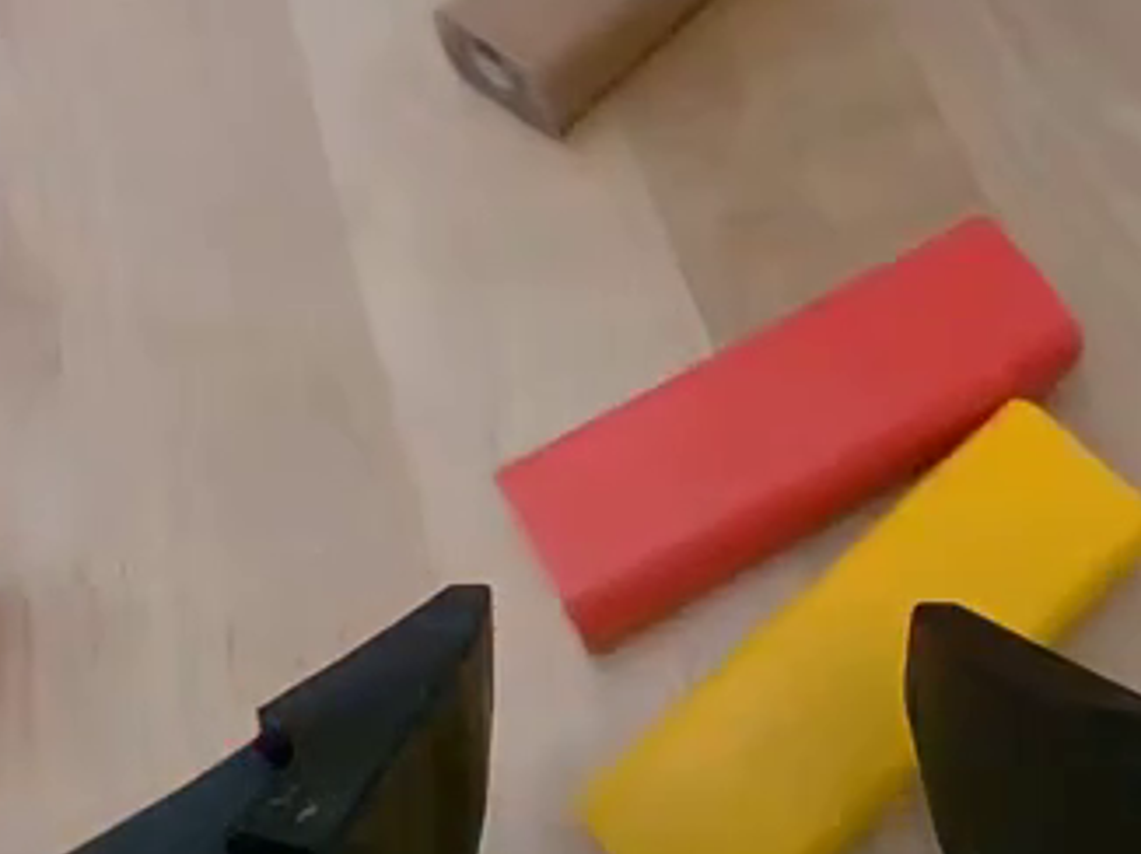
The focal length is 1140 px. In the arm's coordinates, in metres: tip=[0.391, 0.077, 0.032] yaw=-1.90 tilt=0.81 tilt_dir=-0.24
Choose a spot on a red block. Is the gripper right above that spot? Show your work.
Red block: at (789, 425)
Where the gripper would land: (733, 704)
Error right in the picture ~ 0.008 m
Error up in the picture ~ 0.035 m
Picture right, in the arm's axes = (cos(yaw), sin(yaw)) = (cos(-1.90), sin(-1.90)) = (-0.323, -0.946)
Picture up, in the arm's axes = (-sin(yaw), cos(yaw)) = (0.946, -0.323)
Move = error right * picture right + error up * picture up = 0.008 * (-0.323, -0.946) + 0.035 * (0.946, -0.323) = (0.031, -0.019) m
Target = tip + move = (0.391, 0.077) + (0.031, -0.019) = (0.422, 0.058) m
Distance to move = sqrt(0.031**2 + (-0.019)**2) = 0.036 m
Lined up (within 0.02 m)? 0.036 >= 0.02, so no
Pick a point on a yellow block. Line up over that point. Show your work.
Yellow block: at (873, 677)
Where the gripper would land: (733, 704)
Error right in the picture ~ 0.016 m
Error up in the picture ~ 0.003 m
Picture right, in the arm's axes = (cos(yaw), sin(yaw)) = (cos(-1.90), sin(-1.90)) = (-0.323, -0.946)
Picture up, in the arm's axes = (-sin(yaw), cos(yaw)) = (0.946, -0.323)
Move = error right * picture right + error up * picture up = 0.016 * (-0.323, -0.946) + 0.003 * (0.946, -0.323) = (-0.002, -0.016) m
Target = tip + move = (0.391, 0.077) + (-0.002, -0.016) = (0.389, 0.061) m
Distance to move = sqrt((-0.002)**2 + (-0.016)**2) = 0.016 m
Lined up to begin with (within 0.02 m)? 0.016 < 0.02, so yes
